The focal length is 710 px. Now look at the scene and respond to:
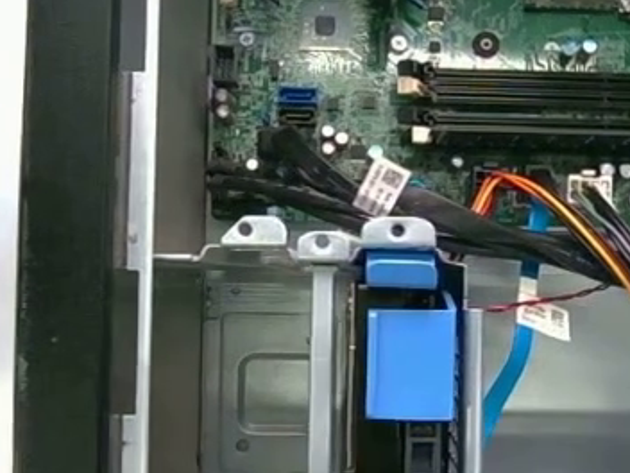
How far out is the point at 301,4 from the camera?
12.52 inches

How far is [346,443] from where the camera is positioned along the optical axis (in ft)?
0.56

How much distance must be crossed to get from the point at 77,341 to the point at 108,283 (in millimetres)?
14

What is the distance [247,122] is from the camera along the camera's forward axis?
31.5cm

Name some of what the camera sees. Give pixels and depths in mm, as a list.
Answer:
- blue plastic bracket (412, 361): 166 mm

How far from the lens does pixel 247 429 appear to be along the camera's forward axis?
322 millimetres

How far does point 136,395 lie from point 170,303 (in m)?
0.11

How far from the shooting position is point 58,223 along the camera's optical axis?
0.16 meters

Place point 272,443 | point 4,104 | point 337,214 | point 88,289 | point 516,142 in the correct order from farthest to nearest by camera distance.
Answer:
point 4,104 > point 272,443 > point 516,142 > point 337,214 > point 88,289

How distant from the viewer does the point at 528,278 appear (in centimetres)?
26.0

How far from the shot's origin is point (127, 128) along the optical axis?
164 mm

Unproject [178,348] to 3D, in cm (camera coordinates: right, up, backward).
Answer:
(-5.2, -4.3, -27.8)

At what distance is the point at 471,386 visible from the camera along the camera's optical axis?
17.5cm

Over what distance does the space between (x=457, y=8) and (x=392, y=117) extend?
0.188ft

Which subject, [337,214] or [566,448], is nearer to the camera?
[337,214]

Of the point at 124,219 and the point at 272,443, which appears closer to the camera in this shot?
the point at 124,219

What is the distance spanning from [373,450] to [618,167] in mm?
192

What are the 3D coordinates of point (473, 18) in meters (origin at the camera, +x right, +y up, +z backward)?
(0.071, 0.096, -0.312)
